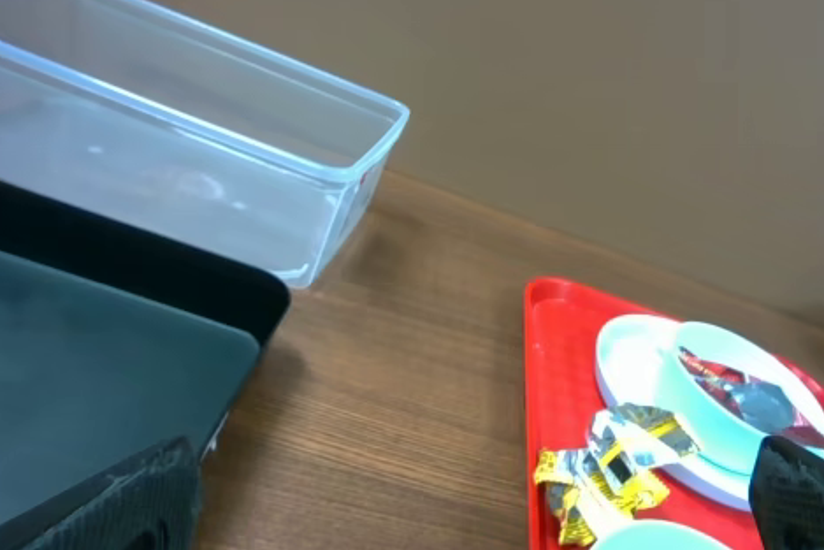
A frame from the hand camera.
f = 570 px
Should a rope on the black tray at pixel (60, 368) be pulled rightwards to centre it in the frame?
yes

If the robot grabbed at the view's centre and missed the yellow wrapper at pixel (610, 463), which way should the next attempt move, left or right?
right

If a left-to-right scan line sweeps across the photo, does it pass the gripper after or before the yellow wrapper at pixel (610, 463)?
before

